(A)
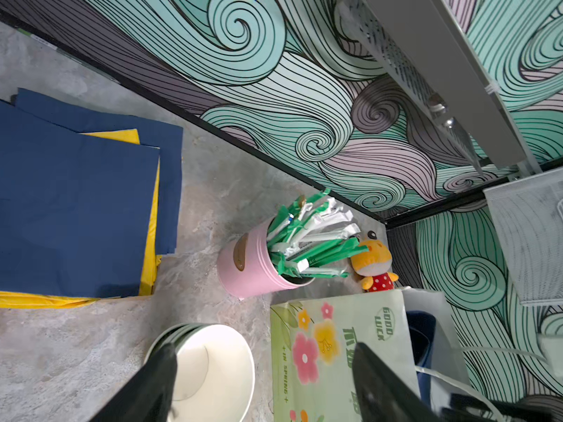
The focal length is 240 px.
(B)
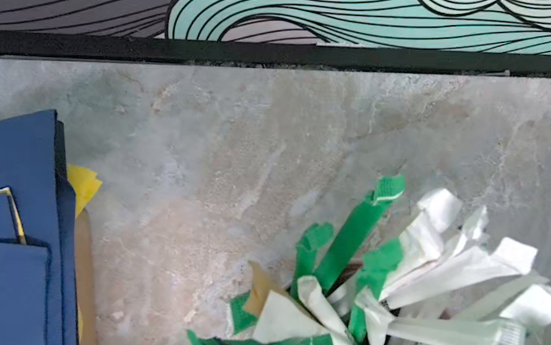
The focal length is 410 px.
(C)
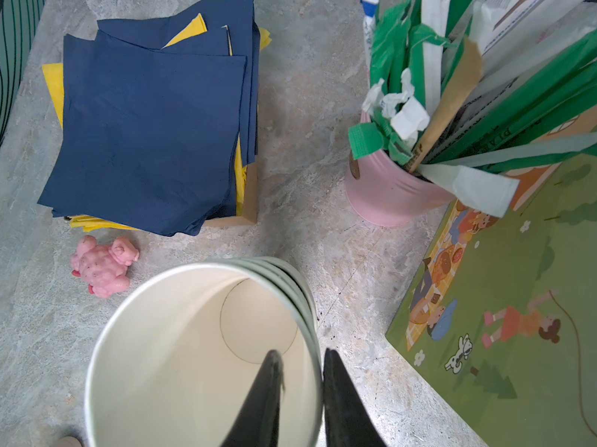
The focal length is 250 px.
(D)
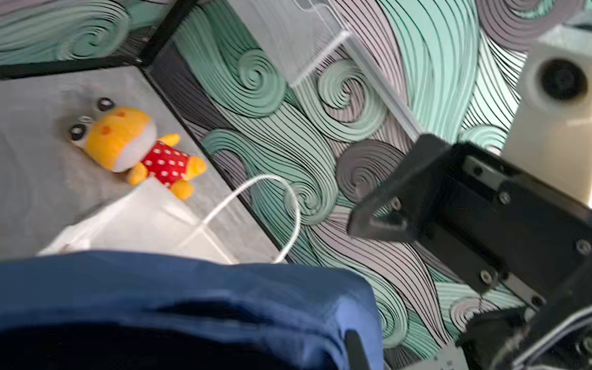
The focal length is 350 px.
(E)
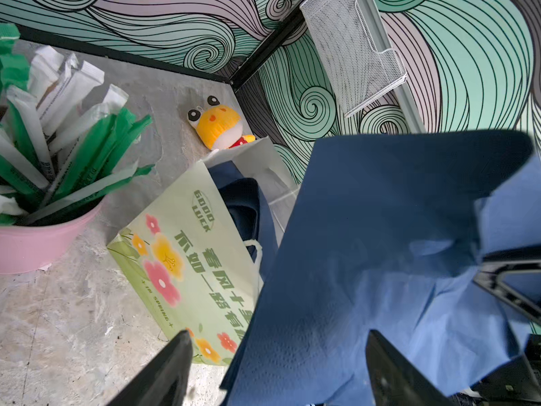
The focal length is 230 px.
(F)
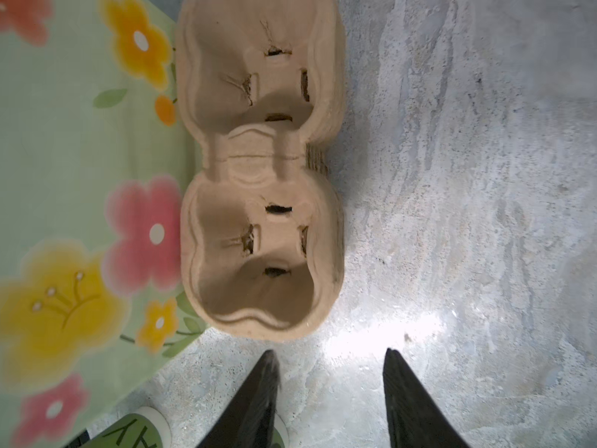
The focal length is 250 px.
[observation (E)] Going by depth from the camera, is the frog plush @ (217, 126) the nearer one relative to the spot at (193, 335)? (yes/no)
No
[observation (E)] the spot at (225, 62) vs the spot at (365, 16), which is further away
The spot at (225, 62)
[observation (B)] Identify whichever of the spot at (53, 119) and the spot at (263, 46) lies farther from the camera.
The spot at (263, 46)
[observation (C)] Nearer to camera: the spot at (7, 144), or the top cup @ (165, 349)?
The top cup @ (165, 349)
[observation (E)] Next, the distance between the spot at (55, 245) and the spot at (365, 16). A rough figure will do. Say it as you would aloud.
Sixty-eight centimetres
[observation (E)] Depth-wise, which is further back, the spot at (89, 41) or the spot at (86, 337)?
The spot at (89, 41)
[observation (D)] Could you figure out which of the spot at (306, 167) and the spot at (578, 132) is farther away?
The spot at (306, 167)
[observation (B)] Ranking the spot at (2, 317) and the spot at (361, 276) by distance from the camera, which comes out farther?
The spot at (2, 317)
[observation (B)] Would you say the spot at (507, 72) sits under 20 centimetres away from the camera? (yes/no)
No
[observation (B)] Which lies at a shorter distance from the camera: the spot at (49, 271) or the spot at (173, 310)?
The spot at (49, 271)
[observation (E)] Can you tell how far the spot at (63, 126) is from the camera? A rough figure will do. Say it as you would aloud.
Twenty-two centimetres
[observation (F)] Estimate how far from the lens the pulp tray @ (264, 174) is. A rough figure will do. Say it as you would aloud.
Sixteen centimetres
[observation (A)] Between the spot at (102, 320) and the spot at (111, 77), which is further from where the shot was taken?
The spot at (111, 77)
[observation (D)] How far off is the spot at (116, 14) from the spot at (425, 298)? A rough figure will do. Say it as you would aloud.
Ninety centimetres
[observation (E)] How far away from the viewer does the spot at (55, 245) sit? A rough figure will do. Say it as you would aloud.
Twenty-three centimetres
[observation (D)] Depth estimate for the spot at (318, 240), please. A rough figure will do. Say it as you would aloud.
Ninety centimetres
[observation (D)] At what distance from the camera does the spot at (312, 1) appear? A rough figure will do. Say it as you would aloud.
Sixty-three centimetres
